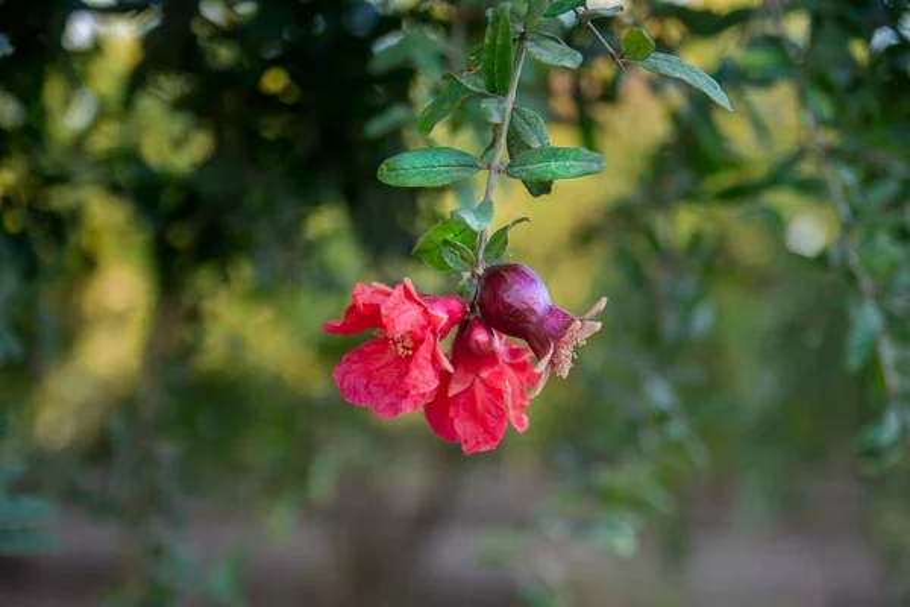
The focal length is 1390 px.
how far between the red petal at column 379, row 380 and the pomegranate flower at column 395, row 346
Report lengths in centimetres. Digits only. 1.3
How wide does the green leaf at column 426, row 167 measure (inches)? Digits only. 0.6
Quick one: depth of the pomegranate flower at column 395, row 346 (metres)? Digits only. 0.487
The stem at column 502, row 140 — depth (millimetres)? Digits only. 484
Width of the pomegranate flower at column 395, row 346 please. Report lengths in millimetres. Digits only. 45
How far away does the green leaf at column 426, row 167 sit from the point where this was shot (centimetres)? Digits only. 49.1
